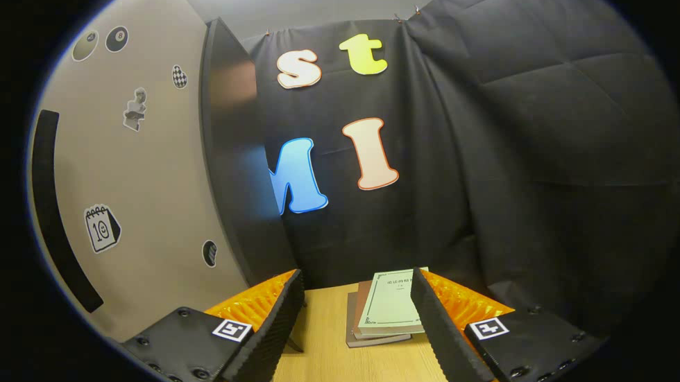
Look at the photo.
**Along the viewing direction, how far away is the spot at pixel (234, 59) (centimeters)?**
approx. 44.5 centimetres

**As seen in the photo, which lies farther from the camera: the spot at pixel (277, 254) or the spot at pixel (332, 226)?**
the spot at pixel (332, 226)

**How far off is the spot at pixel (436, 330) from whoever took this picture (centimeters)?**
approx. 8.1 centimetres

**Is the distance from the camera to the spot at pixel (348, 192) greater than the distance to the spot at pixel (261, 215)? (Y/N)**
Y

**Work out how far the spot at pixel (261, 215) is from the spot at pixel (348, 192). In centimeters, please.**
approx. 42.6 centimetres

